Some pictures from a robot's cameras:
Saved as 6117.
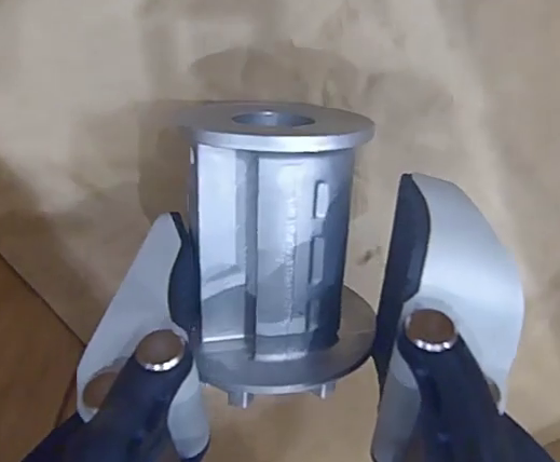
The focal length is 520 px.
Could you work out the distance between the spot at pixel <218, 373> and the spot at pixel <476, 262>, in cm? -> around 5.8cm
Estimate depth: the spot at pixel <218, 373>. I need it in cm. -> around 11.4cm
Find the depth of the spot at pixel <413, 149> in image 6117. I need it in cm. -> around 16.2cm
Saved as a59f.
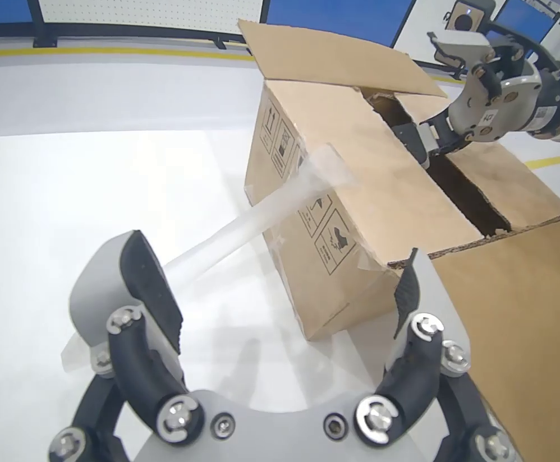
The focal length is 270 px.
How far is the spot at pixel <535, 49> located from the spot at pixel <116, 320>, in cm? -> around 35.9cm
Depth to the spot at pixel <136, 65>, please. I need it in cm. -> around 164.6cm
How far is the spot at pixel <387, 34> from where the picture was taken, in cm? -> around 253.2cm
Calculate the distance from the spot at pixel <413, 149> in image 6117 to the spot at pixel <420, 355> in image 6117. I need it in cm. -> around 9.0cm
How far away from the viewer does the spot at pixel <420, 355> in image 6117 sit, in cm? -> around 8.6cm
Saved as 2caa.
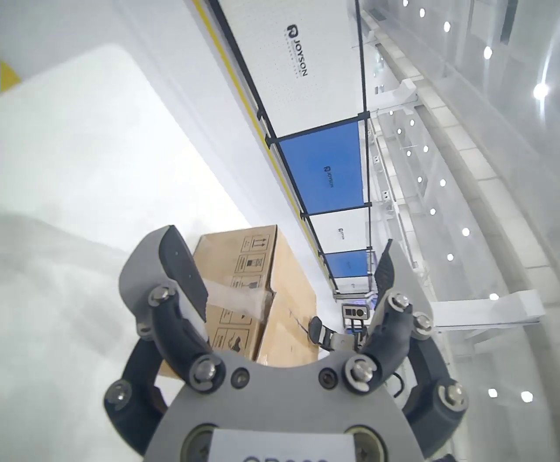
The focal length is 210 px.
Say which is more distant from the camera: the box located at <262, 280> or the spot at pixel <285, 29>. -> the spot at pixel <285, 29>
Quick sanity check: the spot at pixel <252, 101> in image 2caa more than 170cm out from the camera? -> yes
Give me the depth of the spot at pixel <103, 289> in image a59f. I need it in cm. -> around 7.6cm
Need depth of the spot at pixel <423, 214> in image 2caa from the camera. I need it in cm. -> around 898.6cm
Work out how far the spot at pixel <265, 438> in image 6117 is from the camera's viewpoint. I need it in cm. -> around 22.3cm
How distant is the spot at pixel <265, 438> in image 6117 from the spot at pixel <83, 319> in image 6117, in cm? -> around 9.0cm
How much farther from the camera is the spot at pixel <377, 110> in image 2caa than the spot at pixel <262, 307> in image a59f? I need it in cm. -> 836.8cm
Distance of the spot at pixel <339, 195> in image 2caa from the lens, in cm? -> around 310.7cm
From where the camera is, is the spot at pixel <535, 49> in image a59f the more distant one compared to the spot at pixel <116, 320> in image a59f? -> yes
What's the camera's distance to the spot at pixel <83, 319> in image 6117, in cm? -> around 18.9cm
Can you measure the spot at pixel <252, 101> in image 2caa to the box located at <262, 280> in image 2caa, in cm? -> around 235.6cm
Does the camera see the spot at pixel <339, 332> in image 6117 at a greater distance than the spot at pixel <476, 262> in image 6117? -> yes
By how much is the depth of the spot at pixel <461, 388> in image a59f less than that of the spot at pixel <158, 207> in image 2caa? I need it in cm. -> 25.8cm
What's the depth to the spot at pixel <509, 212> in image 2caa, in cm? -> around 595.4cm
